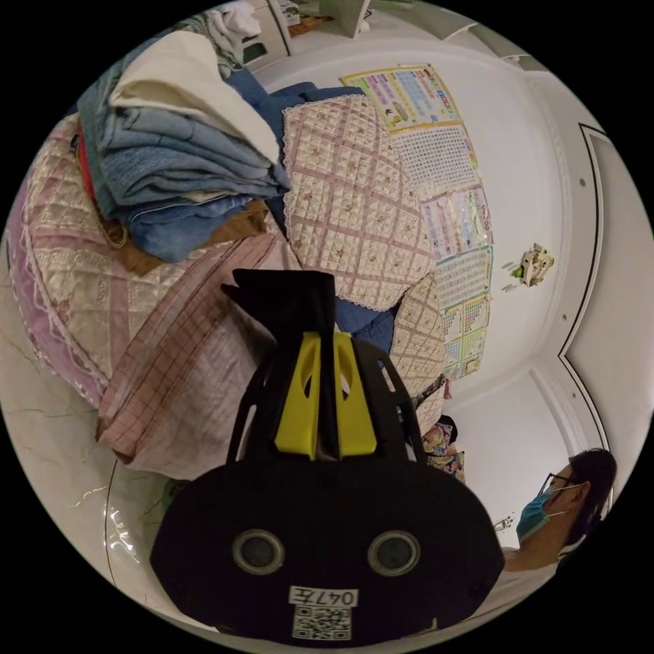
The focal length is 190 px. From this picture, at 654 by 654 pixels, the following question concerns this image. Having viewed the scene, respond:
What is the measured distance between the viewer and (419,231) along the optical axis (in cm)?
109.0

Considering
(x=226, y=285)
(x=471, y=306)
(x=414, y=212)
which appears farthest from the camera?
(x=471, y=306)

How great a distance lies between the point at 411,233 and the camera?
107.3 centimetres

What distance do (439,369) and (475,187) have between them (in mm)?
2024

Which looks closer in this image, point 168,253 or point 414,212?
point 168,253

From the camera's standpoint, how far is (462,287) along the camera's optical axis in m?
1.94

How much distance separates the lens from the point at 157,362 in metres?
0.22

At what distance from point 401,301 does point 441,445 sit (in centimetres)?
319.7

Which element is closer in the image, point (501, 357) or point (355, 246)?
point (355, 246)

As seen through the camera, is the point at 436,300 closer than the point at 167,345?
No

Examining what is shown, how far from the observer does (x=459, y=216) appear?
1.43 metres

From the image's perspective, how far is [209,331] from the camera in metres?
0.33

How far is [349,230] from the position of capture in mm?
915

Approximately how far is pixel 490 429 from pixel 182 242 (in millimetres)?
4968

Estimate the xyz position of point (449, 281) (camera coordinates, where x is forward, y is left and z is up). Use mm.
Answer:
(1893, -1368, 583)

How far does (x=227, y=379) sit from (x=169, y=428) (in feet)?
0.48

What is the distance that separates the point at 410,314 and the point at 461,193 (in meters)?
1.33

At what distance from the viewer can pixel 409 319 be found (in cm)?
146.8

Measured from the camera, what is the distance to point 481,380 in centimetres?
341.5

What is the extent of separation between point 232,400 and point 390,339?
1331mm

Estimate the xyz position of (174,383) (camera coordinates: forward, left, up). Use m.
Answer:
(0.239, 0.244, -0.079)

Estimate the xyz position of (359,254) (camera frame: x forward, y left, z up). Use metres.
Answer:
(1.004, -0.165, 0.433)

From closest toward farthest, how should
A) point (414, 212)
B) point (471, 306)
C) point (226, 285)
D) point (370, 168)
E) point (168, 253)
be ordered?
point (168, 253) → point (226, 285) → point (370, 168) → point (414, 212) → point (471, 306)
